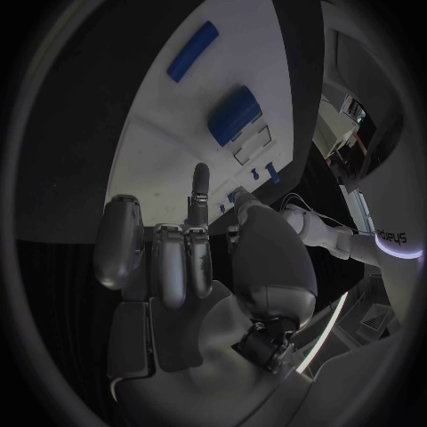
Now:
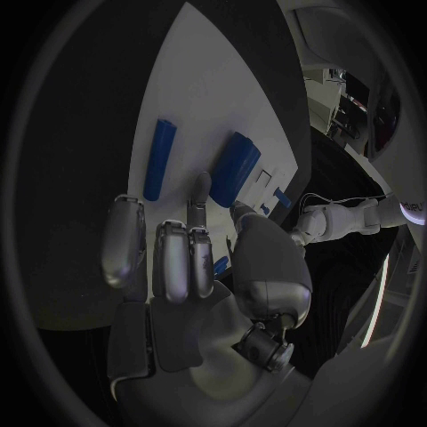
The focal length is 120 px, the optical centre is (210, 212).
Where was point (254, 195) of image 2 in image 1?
[252, 147]
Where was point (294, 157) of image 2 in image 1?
[293, 145]
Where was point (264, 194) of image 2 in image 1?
[258, 159]
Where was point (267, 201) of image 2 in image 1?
[259, 169]
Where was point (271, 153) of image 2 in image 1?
[276, 122]
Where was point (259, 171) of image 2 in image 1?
[263, 125]
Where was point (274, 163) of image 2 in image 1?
[275, 134]
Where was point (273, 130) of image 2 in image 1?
[284, 102]
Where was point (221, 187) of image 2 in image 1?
[232, 109]
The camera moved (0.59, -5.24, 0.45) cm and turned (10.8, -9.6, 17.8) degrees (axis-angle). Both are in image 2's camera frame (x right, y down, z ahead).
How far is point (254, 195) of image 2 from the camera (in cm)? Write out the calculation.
In image 1: (252, 147)
Lens distortion: too large to triangulate
Depth by eye ≈ 17.8 cm
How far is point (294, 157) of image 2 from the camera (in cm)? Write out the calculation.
In image 1: (293, 145)
Lens distortion: too large to triangulate
Depth by eye ≈ 24.0 cm
